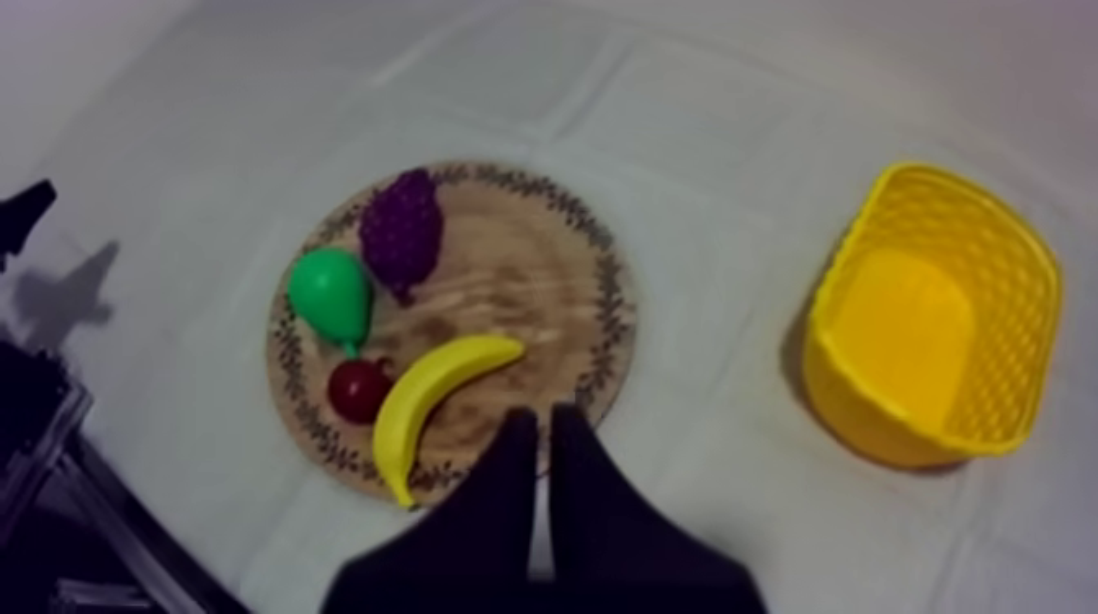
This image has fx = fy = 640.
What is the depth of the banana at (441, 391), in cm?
46.9
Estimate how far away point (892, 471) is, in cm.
43.3
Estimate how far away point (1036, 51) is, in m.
0.468
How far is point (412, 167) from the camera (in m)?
0.581
